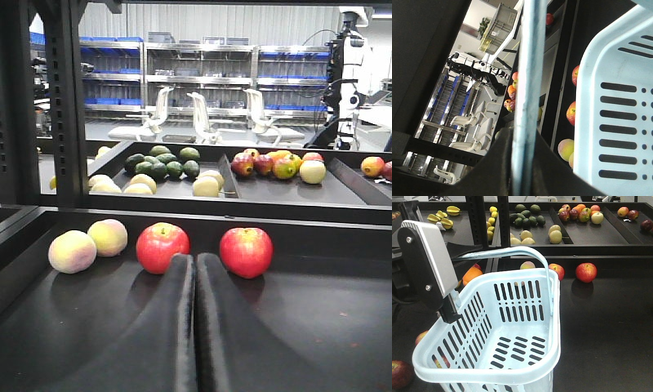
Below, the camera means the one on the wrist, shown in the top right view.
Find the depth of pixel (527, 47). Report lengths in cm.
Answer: 8.1 cm.
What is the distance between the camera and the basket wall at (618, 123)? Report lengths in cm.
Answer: 25.1 cm.
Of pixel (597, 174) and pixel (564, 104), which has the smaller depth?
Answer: Pixel (597, 174).
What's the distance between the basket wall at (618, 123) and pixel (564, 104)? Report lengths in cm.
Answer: 60.9 cm.
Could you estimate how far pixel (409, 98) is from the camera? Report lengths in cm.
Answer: 36.4 cm.
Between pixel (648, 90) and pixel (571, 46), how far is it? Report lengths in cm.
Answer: 72.7 cm.
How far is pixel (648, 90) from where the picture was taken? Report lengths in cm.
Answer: 26.3 cm.
